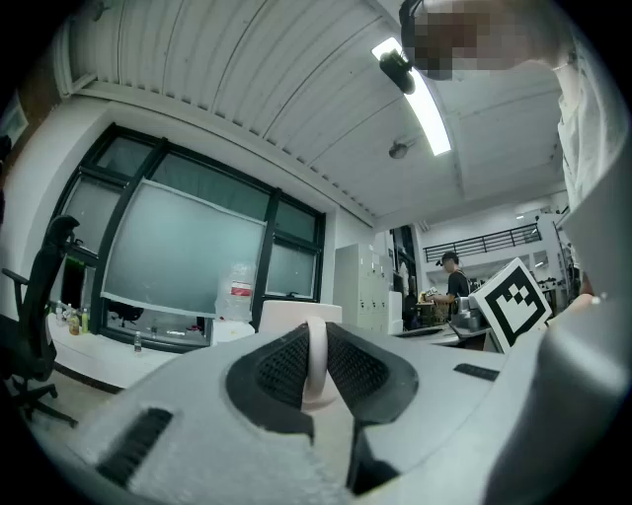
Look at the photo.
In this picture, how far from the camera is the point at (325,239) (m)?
2.43 m
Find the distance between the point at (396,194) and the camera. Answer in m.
2.35 m
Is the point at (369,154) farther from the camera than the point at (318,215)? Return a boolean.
false
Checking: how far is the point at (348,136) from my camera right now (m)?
1.50 m
